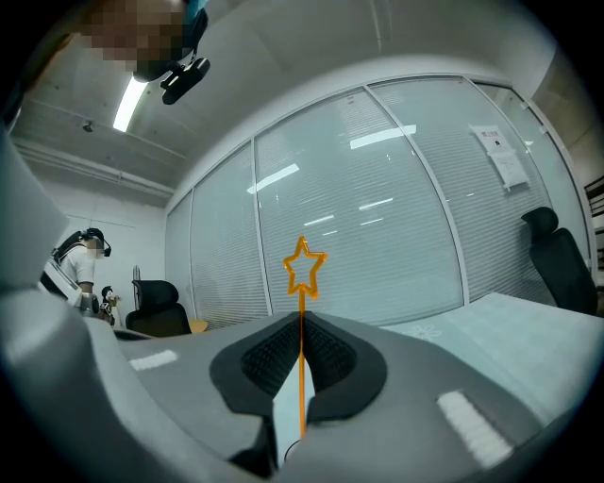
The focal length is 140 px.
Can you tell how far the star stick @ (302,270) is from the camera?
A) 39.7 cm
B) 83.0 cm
B
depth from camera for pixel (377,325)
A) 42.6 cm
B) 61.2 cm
B
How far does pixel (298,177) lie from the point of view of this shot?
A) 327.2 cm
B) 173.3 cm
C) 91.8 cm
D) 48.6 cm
C
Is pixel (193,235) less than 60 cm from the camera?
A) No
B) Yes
A
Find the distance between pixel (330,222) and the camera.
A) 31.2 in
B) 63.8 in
A
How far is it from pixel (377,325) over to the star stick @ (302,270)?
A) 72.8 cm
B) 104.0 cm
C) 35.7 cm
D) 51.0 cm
D
